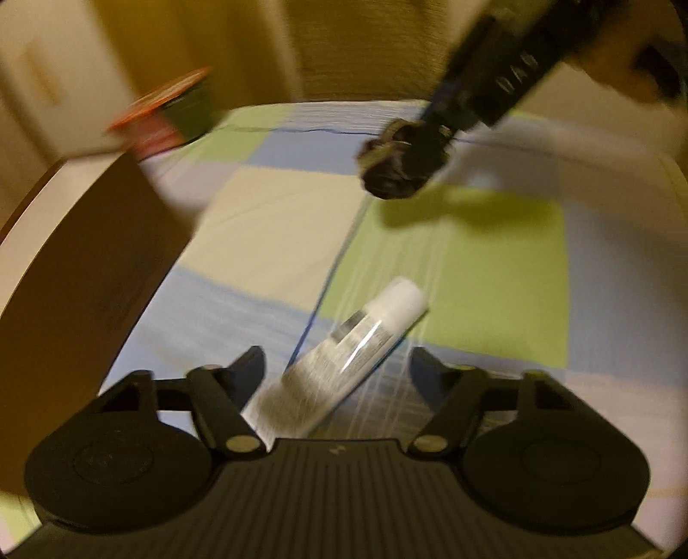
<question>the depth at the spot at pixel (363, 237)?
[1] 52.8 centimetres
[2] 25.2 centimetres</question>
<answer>[2]</answer>
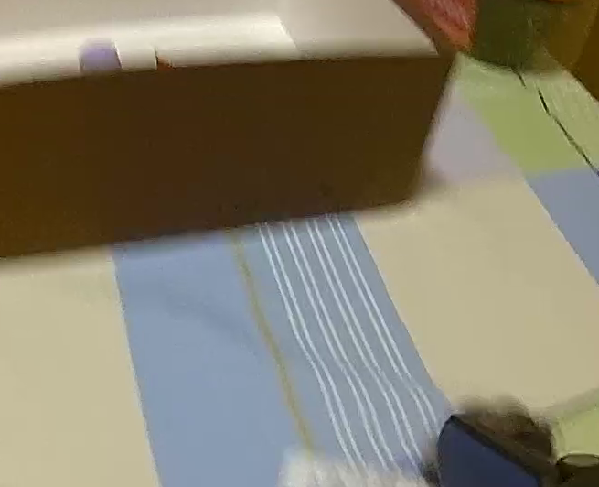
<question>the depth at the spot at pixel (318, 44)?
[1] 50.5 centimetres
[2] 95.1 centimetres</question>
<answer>[1]</answer>
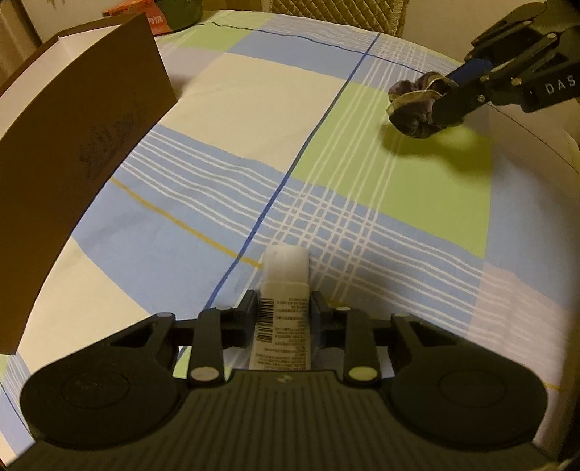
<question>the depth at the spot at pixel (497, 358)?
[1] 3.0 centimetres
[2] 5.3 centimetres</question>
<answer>[2]</answer>
